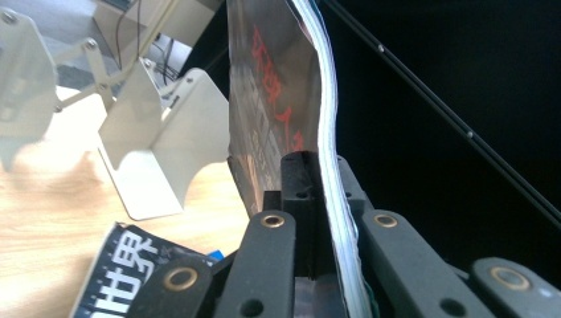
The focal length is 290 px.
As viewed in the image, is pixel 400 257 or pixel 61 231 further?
pixel 61 231

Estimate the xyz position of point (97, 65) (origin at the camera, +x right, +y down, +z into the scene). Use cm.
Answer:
(-21.5, -10.9, 33.3)

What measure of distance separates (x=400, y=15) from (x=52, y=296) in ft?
4.352

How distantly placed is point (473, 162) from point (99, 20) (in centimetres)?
215.3

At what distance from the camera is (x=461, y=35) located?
1.048 meters

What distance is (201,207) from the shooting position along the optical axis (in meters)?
0.484

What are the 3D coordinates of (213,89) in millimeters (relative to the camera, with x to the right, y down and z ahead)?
(-99, -102, 421)

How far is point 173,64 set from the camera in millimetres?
1988

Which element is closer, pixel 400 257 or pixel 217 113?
pixel 400 257

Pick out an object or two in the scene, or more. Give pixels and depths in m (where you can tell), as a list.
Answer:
- rack (152, 133): 0.339 m
- magazine (278, 119)
- table (45, 224): 0.300 m

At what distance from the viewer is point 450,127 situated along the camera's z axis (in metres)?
1.093

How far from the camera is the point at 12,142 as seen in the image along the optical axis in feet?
0.914

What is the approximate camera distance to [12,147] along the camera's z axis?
27.8 centimetres

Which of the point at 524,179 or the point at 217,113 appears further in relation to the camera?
the point at 524,179

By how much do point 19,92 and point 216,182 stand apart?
1.078 feet

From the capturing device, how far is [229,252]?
45.9cm

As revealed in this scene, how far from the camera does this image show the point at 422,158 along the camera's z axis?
3.783ft

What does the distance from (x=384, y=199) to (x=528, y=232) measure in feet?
1.622
